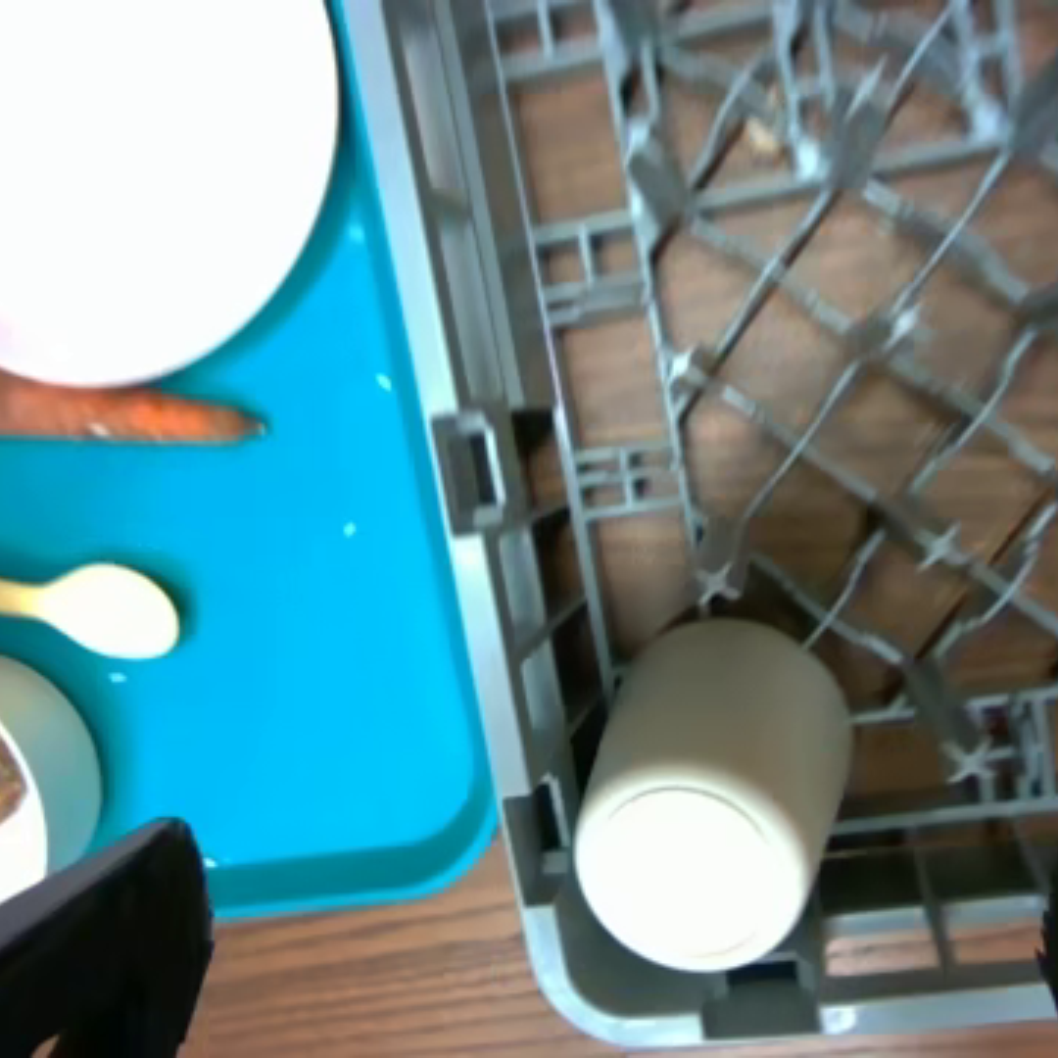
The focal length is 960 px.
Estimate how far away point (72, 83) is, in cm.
33.0
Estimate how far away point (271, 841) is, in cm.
35.9
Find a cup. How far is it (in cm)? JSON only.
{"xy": [727, 750], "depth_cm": 22.9}
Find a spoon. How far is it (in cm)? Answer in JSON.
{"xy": [98, 603], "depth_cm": 34.3}
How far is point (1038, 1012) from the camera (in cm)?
22.2
